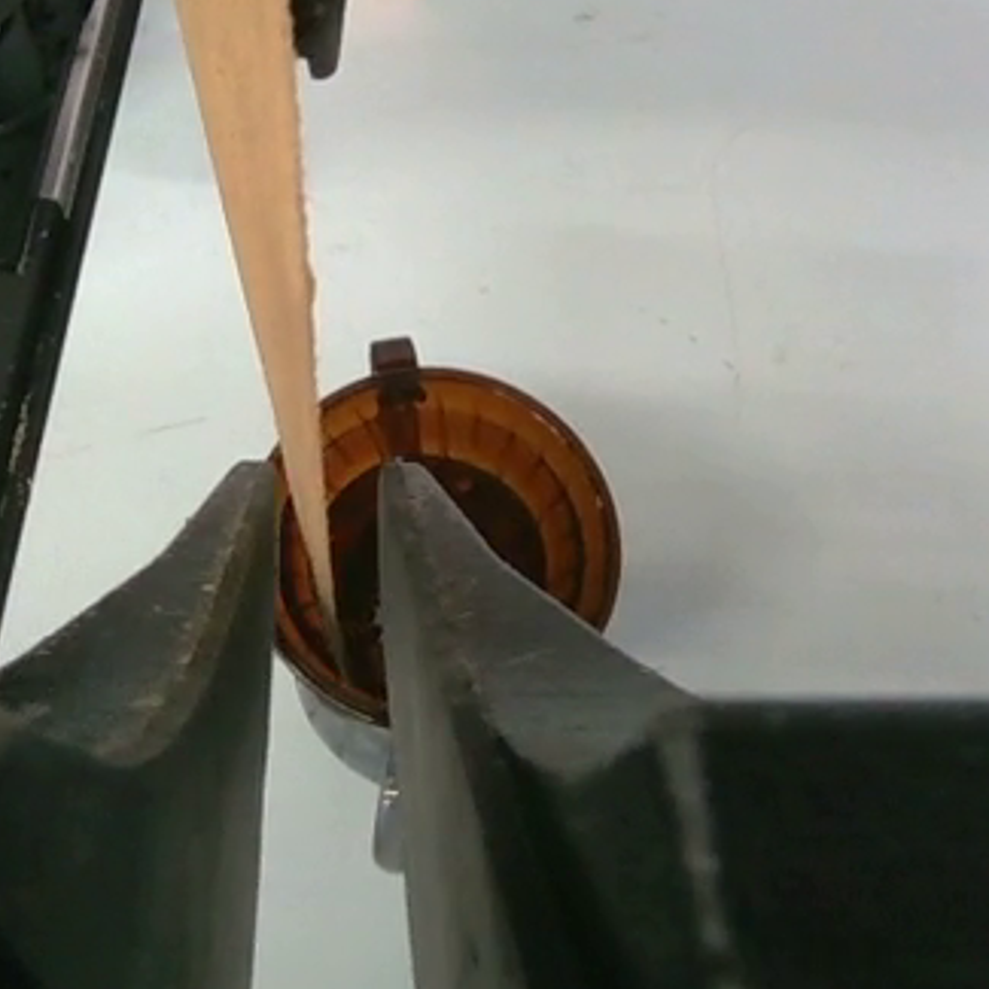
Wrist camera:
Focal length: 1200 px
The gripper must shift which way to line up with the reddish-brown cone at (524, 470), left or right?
Right
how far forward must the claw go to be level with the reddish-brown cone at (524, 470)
0.117 metres
